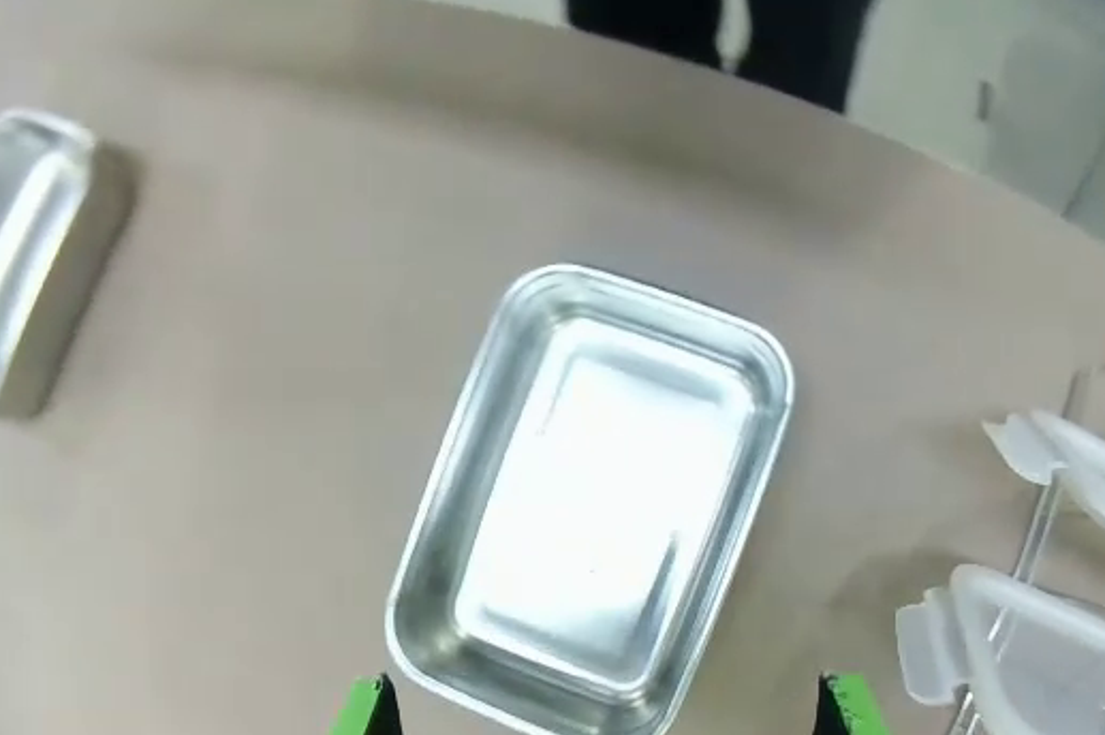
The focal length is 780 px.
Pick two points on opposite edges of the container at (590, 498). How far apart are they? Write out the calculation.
Actual span: about 18.7 cm
Edges: (508, 723), (666, 294)
Apparent span = sqrt((666 - 508)^2 + (723 - 294)^2) = 457 px
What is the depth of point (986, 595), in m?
0.32
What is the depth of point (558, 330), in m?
0.36
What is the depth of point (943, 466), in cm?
33.3
